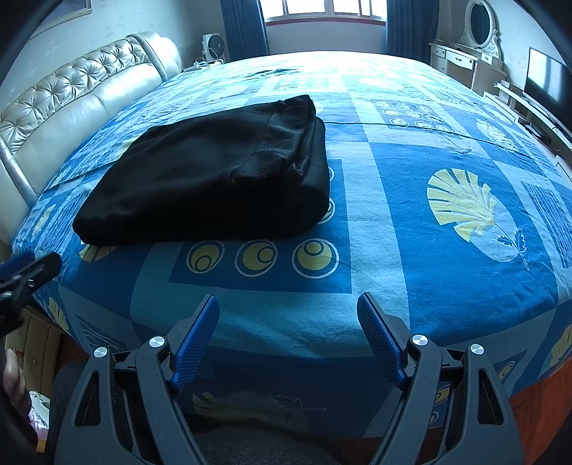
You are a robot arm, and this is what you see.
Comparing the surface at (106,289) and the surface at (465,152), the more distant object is the surface at (465,152).
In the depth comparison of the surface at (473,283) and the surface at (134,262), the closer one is the surface at (473,283).
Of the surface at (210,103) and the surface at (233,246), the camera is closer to the surface at (233,246).
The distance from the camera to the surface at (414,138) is 25.7 centimeters.
